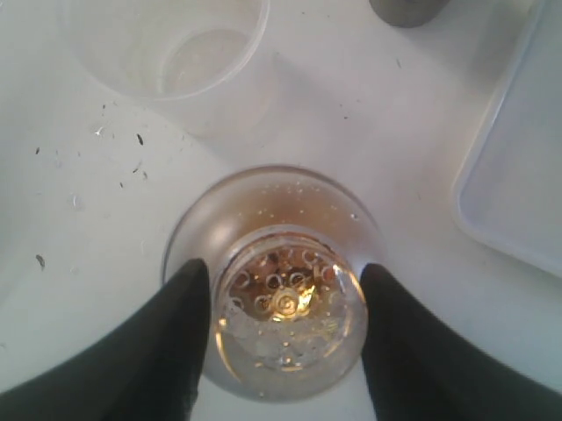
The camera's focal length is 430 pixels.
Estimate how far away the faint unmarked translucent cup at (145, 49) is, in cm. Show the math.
Physical span ≈ 12.8 cm
Edge pixels: (72, 49), (255, 49)
Span in pixels = 255 − 72 = 183 px
Depth = focal length × physical span / span in pixels = 430 × 12.8 / 183 = 30.1 cm
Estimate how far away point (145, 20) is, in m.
0.32
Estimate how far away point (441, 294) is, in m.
0.31
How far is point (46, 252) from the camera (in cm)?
32.2
